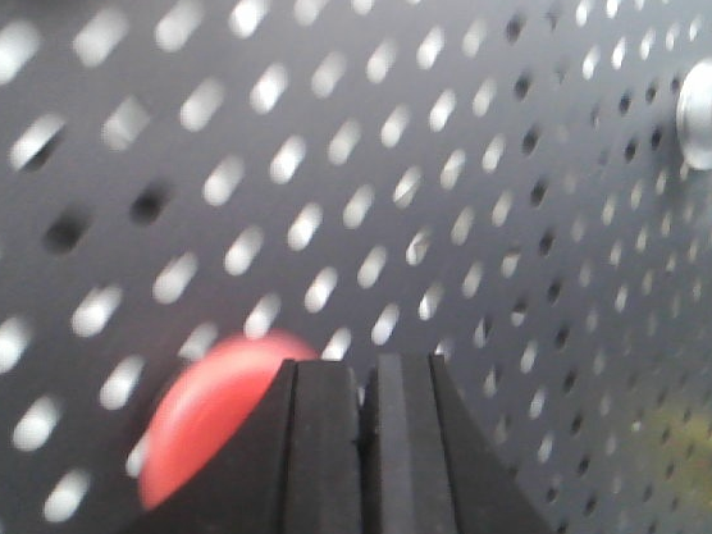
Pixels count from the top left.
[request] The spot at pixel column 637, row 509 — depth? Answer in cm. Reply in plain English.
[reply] The spot at pixel column 637, row 509 has a depth from the camera of 23.8cm.
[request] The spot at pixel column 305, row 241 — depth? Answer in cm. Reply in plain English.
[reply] The spot at pixel column 305, row 241 has a depth from the camera of 14.7cm.
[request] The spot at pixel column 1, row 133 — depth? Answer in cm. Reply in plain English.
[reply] The spot at pixel column 1, row 133 has a depth from the camera of 11.2cm.
